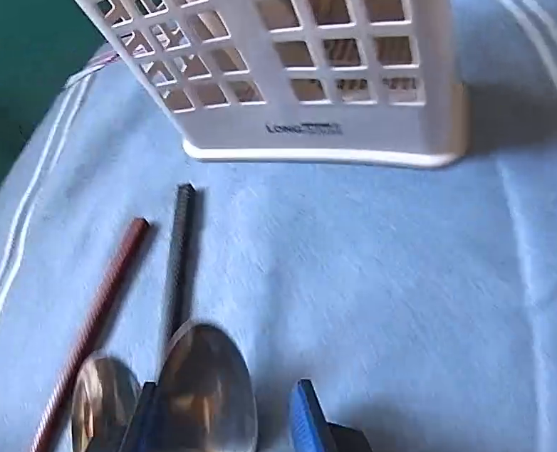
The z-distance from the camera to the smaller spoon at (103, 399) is 12.9cm.
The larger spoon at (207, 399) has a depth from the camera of 12.3cm.
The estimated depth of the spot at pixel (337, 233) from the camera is 17.0cm.
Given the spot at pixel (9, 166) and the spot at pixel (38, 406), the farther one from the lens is the spot at pixel (9, 166).
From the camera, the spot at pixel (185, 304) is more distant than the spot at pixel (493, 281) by 3.2cm.
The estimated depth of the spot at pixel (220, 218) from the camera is 19.2cm.
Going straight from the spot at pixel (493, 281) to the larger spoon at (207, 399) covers 10.4cm.
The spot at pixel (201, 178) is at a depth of 21.1cm.
